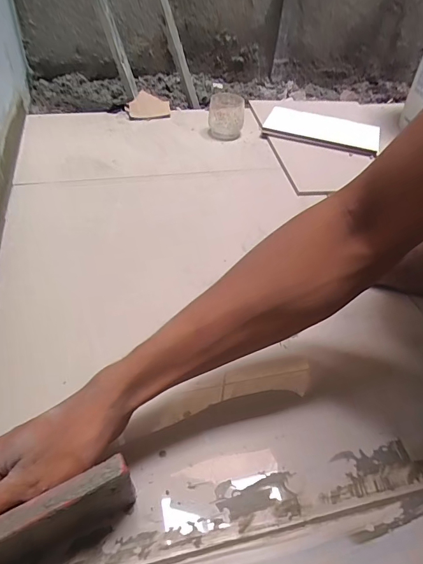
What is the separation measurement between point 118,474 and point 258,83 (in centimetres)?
113.4

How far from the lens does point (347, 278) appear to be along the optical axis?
0.304m

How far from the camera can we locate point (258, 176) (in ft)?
2.440

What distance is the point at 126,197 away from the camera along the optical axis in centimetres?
68.2

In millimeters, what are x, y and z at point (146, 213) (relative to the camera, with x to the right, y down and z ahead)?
(-118, -123, 691)

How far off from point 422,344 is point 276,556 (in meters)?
0.313

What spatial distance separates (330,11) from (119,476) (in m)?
1.236

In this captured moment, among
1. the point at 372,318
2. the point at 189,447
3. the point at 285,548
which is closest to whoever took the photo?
the point at 285,548

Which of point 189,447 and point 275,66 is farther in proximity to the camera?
point 275,66

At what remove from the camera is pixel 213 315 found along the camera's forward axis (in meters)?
0.301

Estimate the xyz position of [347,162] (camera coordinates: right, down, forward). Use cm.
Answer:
(31.6, -27.8, 89.2)

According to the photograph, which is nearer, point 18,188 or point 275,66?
point 18,188

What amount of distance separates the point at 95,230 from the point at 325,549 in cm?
56.3

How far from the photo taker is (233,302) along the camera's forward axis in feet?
0.986

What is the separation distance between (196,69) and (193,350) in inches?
39.65

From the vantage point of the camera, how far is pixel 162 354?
29.4 centimetres

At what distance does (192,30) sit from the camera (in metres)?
0.989

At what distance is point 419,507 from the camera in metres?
0.317

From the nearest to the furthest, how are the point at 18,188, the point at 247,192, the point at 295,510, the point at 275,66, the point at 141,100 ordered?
1. the point at 295,510
2. the point at 18,188
3. the point at 247,192
4. the point at 141,100
5. the point at 275,66

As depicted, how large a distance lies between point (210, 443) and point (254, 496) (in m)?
0.062

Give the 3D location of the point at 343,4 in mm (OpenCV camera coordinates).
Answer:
(356, -751, 1048)

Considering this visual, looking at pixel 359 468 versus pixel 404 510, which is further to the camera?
pixel 359 468

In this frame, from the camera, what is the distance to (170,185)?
0.714 m
